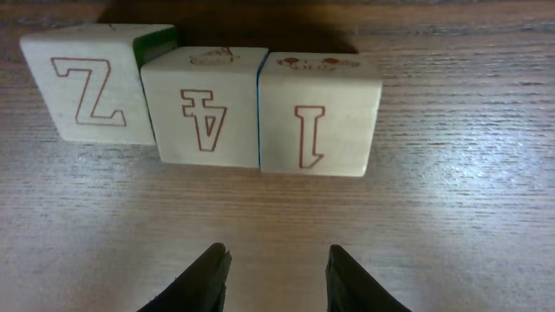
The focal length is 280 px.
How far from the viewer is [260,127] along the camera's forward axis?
0.256 ft

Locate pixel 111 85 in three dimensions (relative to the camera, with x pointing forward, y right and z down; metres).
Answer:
(0.076, -0.045, -0.019)

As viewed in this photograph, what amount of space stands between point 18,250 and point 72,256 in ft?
0.11

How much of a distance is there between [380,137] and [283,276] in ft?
0.32

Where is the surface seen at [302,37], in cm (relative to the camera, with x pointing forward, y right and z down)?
(9.4, 0.9, -3.9)

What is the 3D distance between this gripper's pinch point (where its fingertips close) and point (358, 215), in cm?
5.3

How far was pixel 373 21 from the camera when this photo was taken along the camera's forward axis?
0.09 m

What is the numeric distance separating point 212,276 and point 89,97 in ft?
0.20

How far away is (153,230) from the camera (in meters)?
0.15

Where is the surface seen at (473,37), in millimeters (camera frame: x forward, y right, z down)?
(89, 64, -38)

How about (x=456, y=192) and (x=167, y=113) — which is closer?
(x=167, y=113)

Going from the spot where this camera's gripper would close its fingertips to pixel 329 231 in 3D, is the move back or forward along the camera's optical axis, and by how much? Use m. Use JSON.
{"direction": "forward", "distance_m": 0.042}

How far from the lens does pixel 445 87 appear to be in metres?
0.10

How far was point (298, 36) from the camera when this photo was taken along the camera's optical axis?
0.309 feet

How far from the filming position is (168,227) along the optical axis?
146 mm

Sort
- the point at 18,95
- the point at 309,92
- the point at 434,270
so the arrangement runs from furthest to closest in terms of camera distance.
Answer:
the point at 434,270
the point at 18,95
the point at 309,92

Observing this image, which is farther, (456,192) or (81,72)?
(456,192)

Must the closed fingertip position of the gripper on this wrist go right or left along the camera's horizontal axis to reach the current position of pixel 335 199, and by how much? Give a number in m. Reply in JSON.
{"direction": "right", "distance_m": 0.027}

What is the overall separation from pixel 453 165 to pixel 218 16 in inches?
4.15

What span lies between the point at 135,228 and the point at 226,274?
0.08 metres

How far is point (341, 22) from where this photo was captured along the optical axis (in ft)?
0.30

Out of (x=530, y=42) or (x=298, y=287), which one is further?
(x=298, y=287)

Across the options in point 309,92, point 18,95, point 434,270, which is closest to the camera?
point 309,92

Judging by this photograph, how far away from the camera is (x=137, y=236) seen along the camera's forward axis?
0.499ft

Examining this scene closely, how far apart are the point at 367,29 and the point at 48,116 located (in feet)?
0.43

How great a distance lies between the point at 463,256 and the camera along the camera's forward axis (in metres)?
0.14

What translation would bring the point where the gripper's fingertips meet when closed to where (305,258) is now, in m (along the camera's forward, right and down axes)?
(0.054, 0.016, 0.020)
